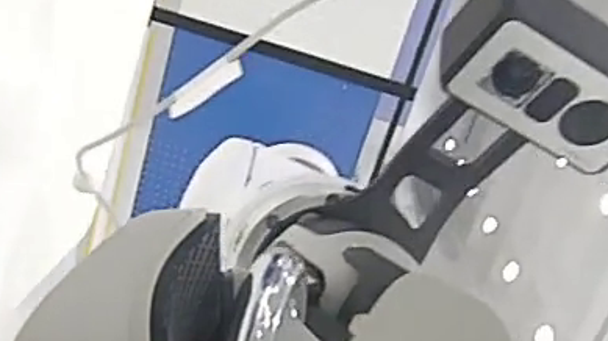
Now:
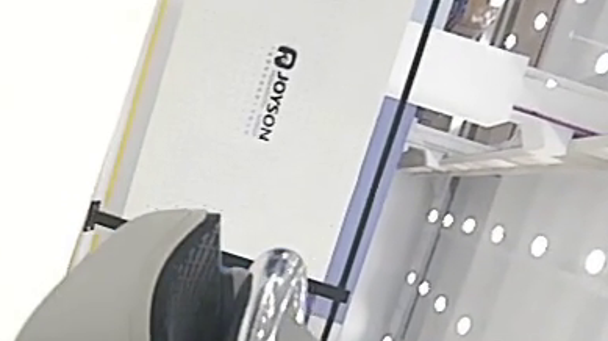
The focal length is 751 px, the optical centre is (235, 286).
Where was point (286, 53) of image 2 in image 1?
out of view
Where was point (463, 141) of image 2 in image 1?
out of view
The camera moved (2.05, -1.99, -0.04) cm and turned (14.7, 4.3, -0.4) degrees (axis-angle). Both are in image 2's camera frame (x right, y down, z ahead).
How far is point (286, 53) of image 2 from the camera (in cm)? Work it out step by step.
Same point in image 1: out of view, so can't triangulate
Estimated depth ≈ 312.3 cm
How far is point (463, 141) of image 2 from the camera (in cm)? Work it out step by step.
Same point in image 1: out of view, so can't triangulate
Estimated depth ≈ 837.2 cm
